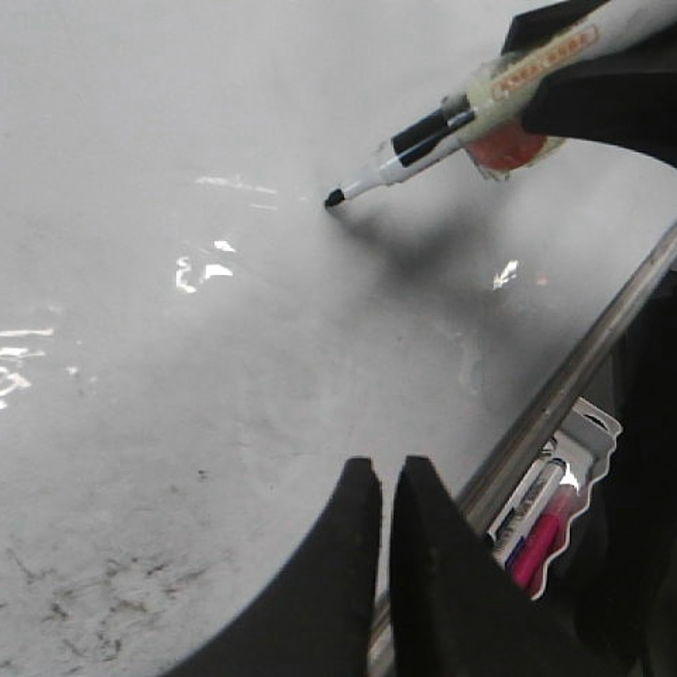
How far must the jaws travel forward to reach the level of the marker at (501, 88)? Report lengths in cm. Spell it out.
Thirteen centimetres
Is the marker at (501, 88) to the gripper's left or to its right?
Right
